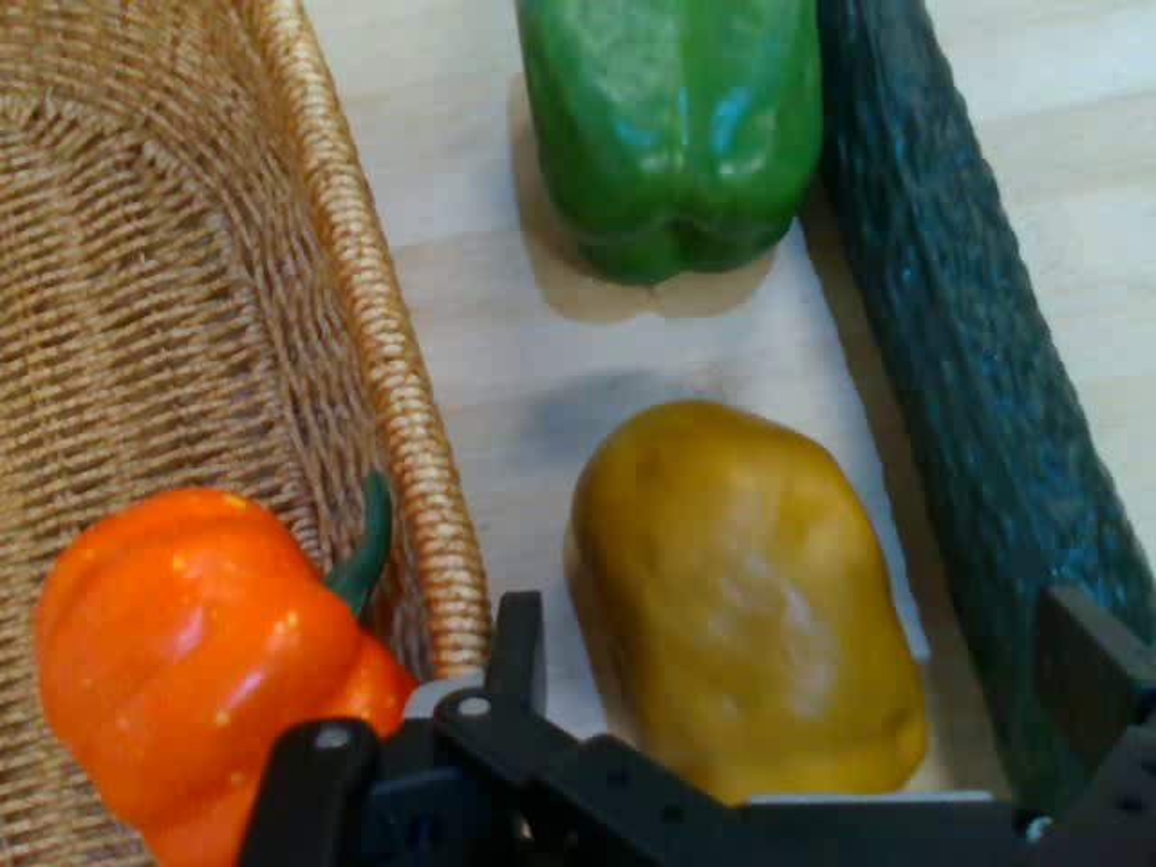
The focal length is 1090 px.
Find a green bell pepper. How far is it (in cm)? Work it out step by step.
Pixel: (669, 127)
Edge pixels: (537, 142), (820, 142)
Size in pixels = 820 − 537 = 283 px
Actual size ≈ 6.3 cm
Depth = focal length × actual size / size in pixels = 1090 × 6.3 / 283 = 24.3 cm
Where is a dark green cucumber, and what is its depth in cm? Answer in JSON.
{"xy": [978, 362], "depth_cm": 22.6}
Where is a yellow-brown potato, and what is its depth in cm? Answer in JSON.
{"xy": [743, 615], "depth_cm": 20.1}
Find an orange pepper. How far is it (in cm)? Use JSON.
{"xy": [199, 671], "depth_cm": 17.9}
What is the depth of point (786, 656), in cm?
19.8
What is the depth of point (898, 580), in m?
0.25
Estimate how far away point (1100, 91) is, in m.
0.28
